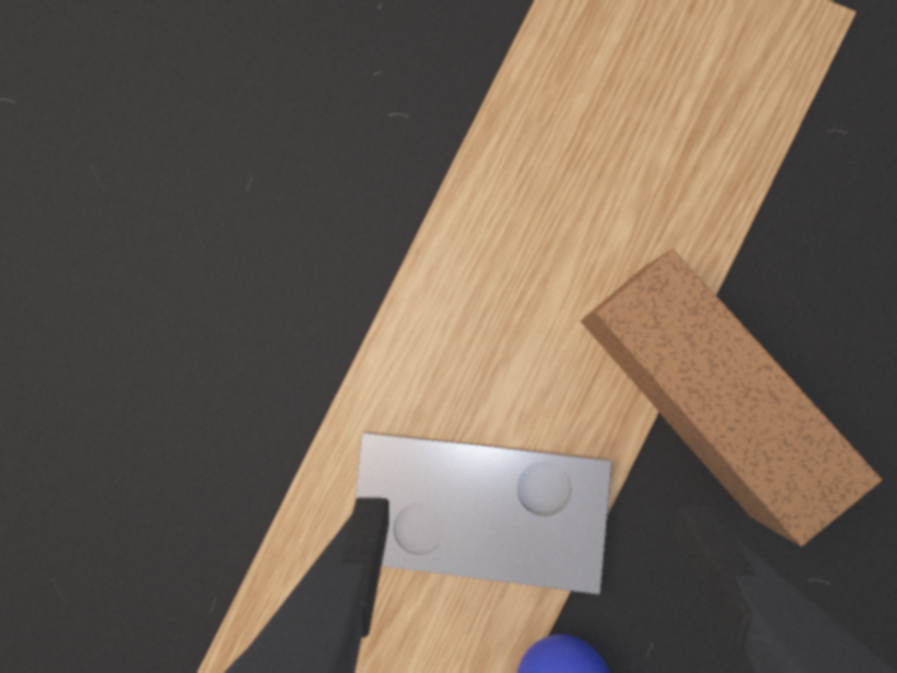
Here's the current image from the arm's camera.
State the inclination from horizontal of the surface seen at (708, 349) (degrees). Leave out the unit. 0
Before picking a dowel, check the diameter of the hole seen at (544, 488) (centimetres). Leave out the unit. 3.6
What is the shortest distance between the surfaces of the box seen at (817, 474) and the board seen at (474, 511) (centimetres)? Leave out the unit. 4.6
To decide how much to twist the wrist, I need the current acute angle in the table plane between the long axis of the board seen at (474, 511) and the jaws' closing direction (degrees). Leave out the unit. 4
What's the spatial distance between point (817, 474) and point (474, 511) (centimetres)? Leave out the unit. 20.4
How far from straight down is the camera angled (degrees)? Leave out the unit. 5
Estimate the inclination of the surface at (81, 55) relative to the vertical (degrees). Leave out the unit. 90
